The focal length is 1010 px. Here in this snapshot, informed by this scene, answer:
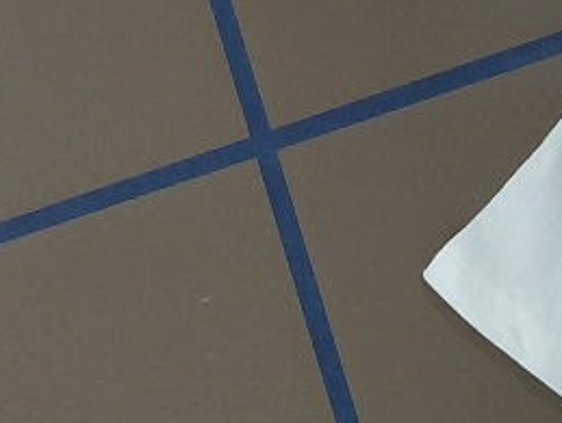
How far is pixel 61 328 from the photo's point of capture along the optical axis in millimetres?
472

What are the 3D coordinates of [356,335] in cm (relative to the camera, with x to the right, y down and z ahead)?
(3.4, 5.5, 44.6)

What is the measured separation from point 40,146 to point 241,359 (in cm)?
13.9

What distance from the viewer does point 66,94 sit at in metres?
0.486

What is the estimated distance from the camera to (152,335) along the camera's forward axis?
464 mm

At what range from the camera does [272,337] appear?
0.453 metres

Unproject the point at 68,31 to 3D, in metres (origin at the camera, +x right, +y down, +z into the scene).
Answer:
(-0.100, -0.085, 0.490)

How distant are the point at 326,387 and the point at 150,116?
15.0cm

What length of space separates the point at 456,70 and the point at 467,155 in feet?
0.129

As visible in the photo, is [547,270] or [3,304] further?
[3,304]

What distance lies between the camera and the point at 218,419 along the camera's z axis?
0.453 m

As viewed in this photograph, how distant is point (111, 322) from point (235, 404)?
6.9cm

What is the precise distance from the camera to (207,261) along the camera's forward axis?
46.3cm

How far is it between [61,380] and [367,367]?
14.0 cm

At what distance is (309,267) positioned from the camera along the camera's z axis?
45.4cm

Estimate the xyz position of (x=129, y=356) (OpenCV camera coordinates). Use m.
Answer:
(-0.068, 0.066, 0.464)

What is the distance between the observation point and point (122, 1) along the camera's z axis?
1.597 feet

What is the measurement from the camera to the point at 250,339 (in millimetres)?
455

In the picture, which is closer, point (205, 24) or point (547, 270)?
point (547, 270)

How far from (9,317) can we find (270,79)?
6.40 inches
